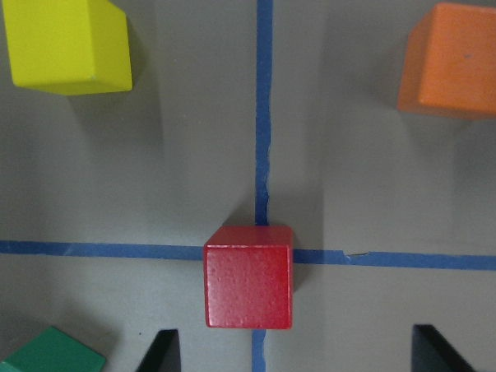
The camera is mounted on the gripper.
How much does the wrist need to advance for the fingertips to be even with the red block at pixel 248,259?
about 0.052m

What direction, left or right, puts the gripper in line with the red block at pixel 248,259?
left

